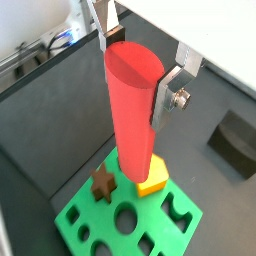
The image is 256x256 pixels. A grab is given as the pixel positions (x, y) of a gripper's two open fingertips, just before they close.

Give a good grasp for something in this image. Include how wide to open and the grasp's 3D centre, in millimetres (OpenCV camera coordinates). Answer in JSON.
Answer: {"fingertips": [[87, 193], [118, 175]], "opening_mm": 75, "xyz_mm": [-48, 94, 351]}

